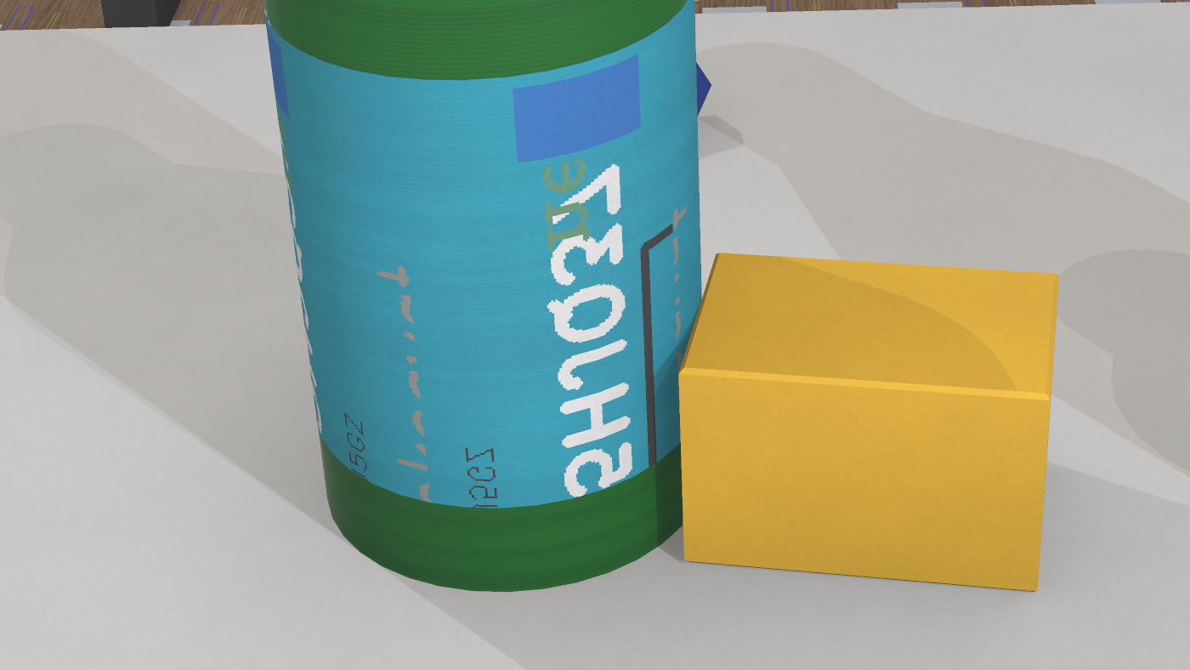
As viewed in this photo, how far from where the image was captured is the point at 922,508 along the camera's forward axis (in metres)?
0.334

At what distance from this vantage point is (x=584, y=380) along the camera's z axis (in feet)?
1.075

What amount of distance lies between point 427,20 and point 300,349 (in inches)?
4.61

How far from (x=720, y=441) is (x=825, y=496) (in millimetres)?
17

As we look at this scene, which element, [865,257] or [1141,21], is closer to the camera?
[865,257]

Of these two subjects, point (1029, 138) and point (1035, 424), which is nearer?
point (1035, 424)

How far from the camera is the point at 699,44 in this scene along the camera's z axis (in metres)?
0.498

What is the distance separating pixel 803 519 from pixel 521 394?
0.149 ft

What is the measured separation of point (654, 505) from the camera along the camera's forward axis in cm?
34.7

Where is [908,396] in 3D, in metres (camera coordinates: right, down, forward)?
(0.043, 0.008, 0.324)

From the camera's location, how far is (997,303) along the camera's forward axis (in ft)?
1.118

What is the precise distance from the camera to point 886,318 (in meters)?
0.339

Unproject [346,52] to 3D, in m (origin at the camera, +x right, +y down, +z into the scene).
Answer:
(-0.032, -0.036, 0.304)

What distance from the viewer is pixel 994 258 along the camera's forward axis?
0.418 m

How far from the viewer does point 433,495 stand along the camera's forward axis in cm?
33.7

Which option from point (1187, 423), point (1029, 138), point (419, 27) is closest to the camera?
point (419, 27)

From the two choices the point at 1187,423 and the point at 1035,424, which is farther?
the point at 1187,423

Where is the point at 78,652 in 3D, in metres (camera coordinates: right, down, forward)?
(-0.073, 0.045, 0.336)

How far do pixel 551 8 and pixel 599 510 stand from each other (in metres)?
0.078

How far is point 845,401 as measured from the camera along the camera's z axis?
327mm

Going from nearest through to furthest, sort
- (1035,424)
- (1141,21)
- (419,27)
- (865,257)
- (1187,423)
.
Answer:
(419,27)
(1035,424)
(1187,423)
(865,257)
(1141,21)

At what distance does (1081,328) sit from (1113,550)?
0.200 feet

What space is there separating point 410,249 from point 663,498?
2.32 inches
